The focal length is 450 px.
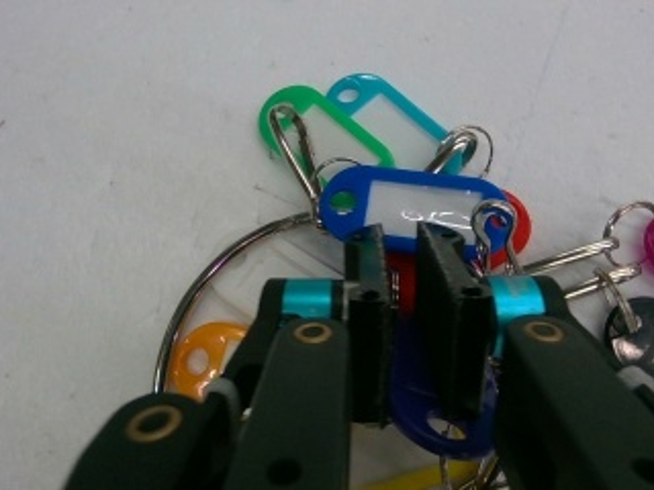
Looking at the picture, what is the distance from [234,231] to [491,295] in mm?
77

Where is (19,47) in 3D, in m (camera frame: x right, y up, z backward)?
(-0.102, 0.065, -0.152)

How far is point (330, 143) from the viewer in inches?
5.21

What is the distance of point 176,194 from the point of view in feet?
0.431

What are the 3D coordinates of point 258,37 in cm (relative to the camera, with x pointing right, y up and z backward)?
(-2.2, 6.8, -14.7)

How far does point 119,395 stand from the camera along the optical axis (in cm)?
11.5

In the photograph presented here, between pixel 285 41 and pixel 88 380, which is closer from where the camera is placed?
pixel 88 380

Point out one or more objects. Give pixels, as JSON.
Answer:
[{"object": "large metal ring", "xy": [217, 276]}]

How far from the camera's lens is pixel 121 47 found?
0.150 metres

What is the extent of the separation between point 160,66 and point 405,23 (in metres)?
0.081

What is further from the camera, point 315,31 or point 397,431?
point 315,31

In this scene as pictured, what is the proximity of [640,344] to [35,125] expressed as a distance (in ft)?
0.603

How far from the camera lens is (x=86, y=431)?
0.371 ft

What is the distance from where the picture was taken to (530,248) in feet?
0.390

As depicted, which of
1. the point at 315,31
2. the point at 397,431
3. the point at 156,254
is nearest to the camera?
the point at 397,431

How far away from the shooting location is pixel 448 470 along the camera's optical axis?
0.093 m

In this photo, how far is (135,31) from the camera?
151 mm
